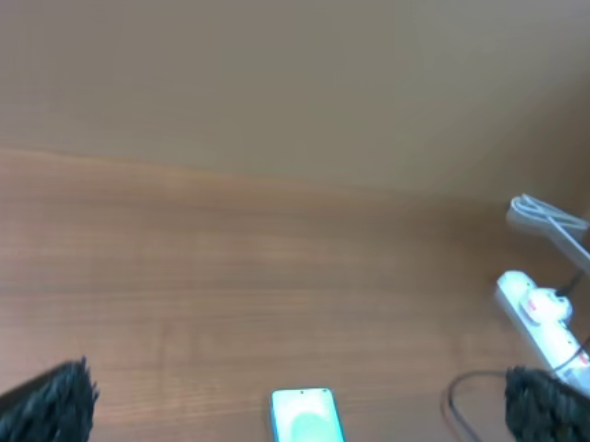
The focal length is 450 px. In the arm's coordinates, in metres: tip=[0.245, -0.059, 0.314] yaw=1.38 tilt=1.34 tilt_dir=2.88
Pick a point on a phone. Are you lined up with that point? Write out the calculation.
Phone: at (309, 433)
Spot straight below the gripper: below the picture
Error right in the picture ≈ 0.110 m
Error up in the picture ≈ 0.154 m
Picture right, in the arm's axes = (cos(yaw), sin(yaw)) = (cos(1.38), sin(1.38)) = (0.190, 0.982)
Picture up, in the arm's axes = (-sin(yaw), cos(yaw)) = (-0.982, 0.190)
Move = error right * picture right + error up * picture up = 0.110 * (0.190, 0.982) + 0.154 * (-0.982, 0.190) = (-0.130, 0.137) m
New position = tip + move = (0.245, -0.059) + (-0.130, 0.137) = (0.115, 0.078) m
Length of the move = sqrt((-0.130)^2 + 0.137^2) = 0.189 m
Lined up (within 0.02 m)? 0.189 >= 0.02, so no
